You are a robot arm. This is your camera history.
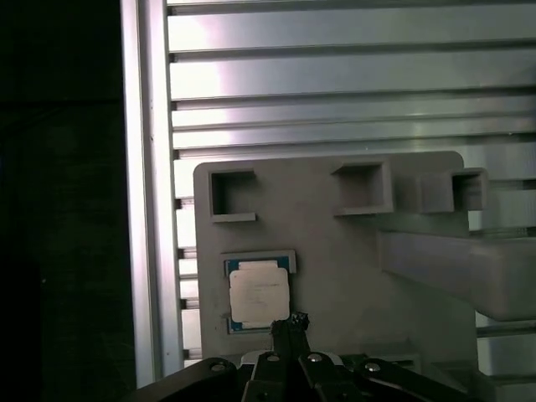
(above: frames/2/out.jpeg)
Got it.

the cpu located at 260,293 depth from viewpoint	24.3 centimeters
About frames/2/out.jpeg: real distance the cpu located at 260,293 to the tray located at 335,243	7.0 centimeters
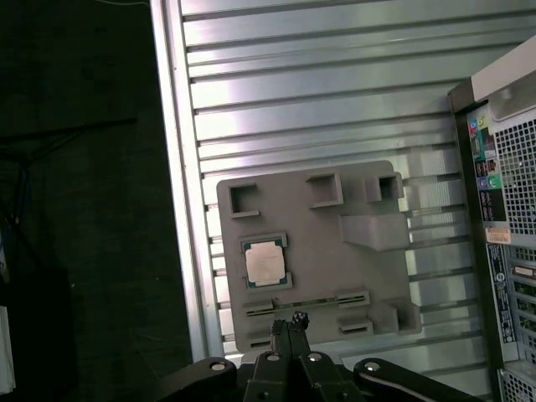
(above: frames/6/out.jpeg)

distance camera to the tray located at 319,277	40.1 centimeters
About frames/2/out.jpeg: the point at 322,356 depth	11.4 centimeters
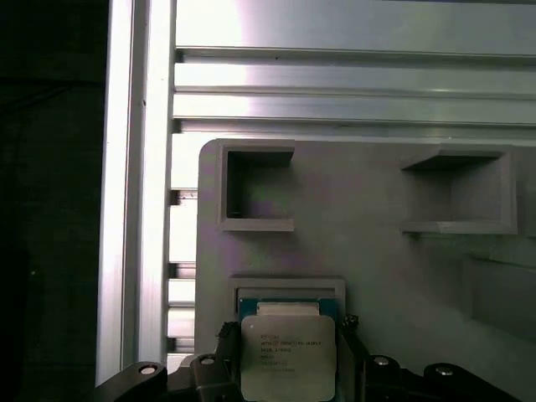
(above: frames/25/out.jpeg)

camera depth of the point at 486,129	18.8 centimeters
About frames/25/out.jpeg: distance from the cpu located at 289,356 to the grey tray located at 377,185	9.7 centimeters
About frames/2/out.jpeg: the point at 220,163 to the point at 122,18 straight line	15.8 centimeters
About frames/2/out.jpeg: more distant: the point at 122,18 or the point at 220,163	The point at 122,18
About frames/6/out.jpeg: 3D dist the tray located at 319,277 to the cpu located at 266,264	6.8 centimeters
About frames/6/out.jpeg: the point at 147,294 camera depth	123.0 centimeters
